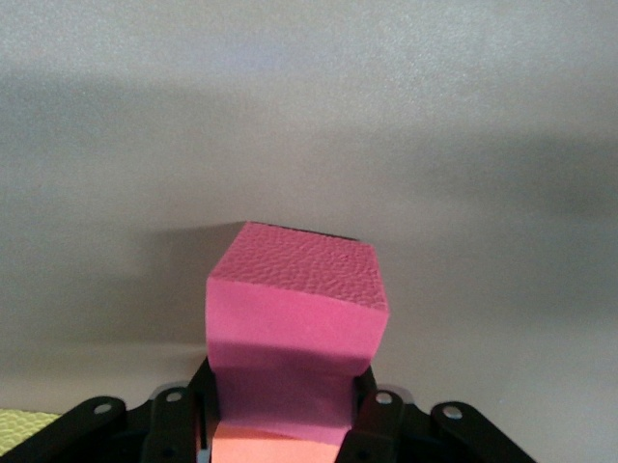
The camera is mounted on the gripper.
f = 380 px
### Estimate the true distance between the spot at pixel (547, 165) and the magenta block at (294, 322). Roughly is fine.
That's roughly 14 cm.

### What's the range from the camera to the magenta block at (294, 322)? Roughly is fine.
12 cm.

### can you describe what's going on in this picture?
a black two-fingered gripper is holding a pink foam-looking block with a textured face over a plain grey surface. part of an orange block shows at the bottom edge, and a bit of something yellow-green and textured sits in the lower left corner. soft shadows fall across the surface.

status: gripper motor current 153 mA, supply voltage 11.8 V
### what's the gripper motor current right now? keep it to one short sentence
the gripper motor current is 153 mA.

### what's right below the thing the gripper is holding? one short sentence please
there's an orange block just below the pink block.

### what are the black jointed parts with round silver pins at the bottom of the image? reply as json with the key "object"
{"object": "gripper fingers"}

